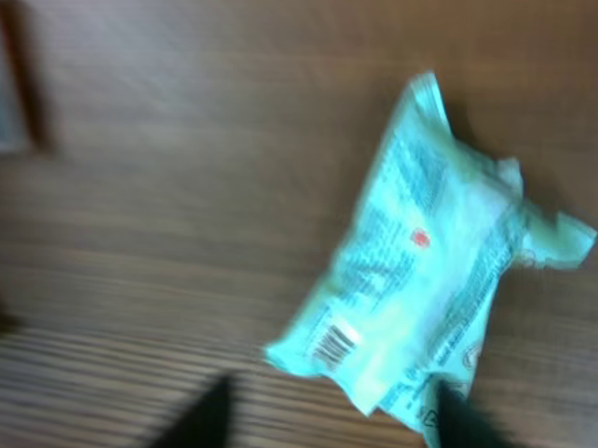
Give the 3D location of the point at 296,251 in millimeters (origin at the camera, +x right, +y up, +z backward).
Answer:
(-1, -12, -199)

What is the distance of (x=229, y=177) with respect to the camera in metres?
0.201

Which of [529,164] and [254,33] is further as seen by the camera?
[254,33]

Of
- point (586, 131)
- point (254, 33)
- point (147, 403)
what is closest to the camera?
point (586, 131)

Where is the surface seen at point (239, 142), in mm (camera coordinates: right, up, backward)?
(-26, 36, -197)

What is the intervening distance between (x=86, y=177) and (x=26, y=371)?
0.395ft

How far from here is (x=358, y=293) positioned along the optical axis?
0.503 ft

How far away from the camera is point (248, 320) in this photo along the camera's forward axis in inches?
8.33

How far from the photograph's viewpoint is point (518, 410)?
0.184 metres

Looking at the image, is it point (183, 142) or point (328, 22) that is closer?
point (328, 22)

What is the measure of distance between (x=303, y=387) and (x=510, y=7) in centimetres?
18.4

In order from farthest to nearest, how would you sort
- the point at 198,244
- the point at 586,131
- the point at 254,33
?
the point at 198,244, the point at 254,33, the point at 586,131

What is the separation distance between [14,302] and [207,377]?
11.6 cm

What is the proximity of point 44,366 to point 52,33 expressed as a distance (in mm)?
173

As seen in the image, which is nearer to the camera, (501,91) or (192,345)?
(501,91)

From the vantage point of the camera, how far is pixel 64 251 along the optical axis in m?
0.233

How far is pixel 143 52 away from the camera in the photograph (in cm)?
20.2

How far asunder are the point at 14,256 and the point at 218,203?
122 mm

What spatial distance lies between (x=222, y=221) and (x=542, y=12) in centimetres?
15.4

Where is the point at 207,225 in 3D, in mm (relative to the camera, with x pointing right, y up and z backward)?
(-42, -1, -208)

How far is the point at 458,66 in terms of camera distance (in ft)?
0.549

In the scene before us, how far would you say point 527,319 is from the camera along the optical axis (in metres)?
0.176

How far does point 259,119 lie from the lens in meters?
0.193
